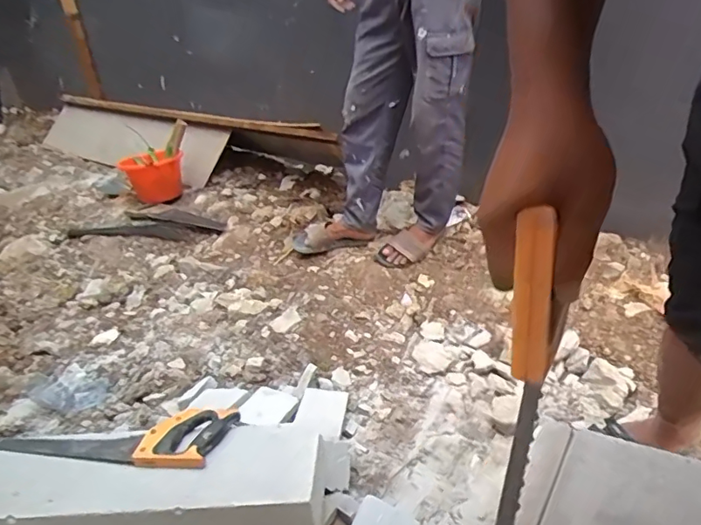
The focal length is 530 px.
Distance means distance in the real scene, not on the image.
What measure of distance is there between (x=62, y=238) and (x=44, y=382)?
84.9 cm

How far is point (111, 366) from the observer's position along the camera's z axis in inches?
53.35

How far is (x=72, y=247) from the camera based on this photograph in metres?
1.94

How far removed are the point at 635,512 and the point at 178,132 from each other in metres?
2.08

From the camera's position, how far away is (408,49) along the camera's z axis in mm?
1354

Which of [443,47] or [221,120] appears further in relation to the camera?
[221,120]

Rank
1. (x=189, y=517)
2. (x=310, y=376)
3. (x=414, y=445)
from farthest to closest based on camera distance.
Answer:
(x=310, y=376) → (x=414, y=445) → (x=189, y=517)

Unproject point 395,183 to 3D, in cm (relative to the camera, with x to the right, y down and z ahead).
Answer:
(19.2, -32.9, 218.5)

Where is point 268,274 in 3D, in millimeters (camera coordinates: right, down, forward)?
(-260, 38, 1701)

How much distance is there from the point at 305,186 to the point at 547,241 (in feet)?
6.45

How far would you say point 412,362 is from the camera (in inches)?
50.45

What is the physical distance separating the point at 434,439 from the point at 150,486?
1.795ft

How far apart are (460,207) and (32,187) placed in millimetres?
1941

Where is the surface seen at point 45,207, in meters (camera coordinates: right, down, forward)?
(-1.266, -0.228, 2.275)

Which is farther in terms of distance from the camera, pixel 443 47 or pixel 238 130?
pixel 238 130

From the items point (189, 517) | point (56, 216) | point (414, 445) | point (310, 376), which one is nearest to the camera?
point (189, 517)

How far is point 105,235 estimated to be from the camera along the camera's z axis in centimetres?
199.9

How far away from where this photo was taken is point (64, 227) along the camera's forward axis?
210.7 centimetres

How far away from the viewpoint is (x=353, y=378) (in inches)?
49.92

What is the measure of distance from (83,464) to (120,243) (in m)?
1.19

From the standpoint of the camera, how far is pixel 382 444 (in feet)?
3.61

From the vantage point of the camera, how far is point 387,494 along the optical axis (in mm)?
987

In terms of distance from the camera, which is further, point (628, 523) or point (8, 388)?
point (8, 388)
